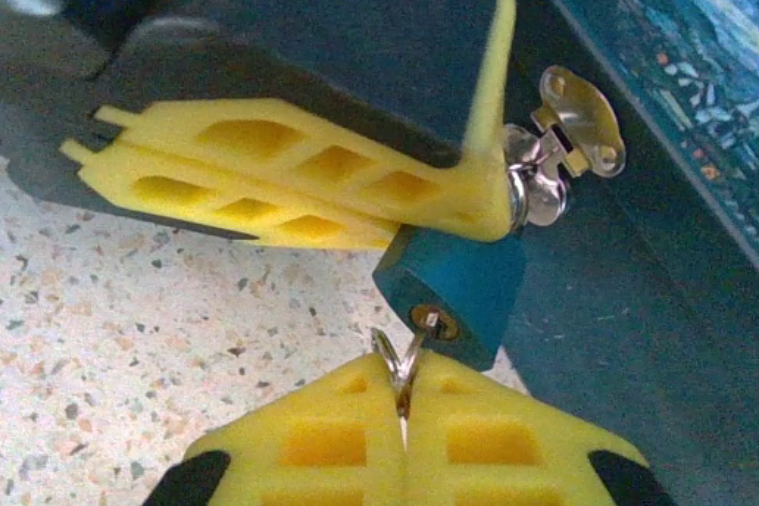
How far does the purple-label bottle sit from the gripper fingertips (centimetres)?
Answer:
I can't see the purple-label bottle here.
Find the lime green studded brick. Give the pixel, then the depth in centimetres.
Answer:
This photo doesn't show any lime green studded brick.
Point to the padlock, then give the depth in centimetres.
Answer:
(453, 278), 8.7 cm
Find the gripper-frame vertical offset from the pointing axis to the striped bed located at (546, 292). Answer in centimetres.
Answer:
This photo doesn't show any striped bed.
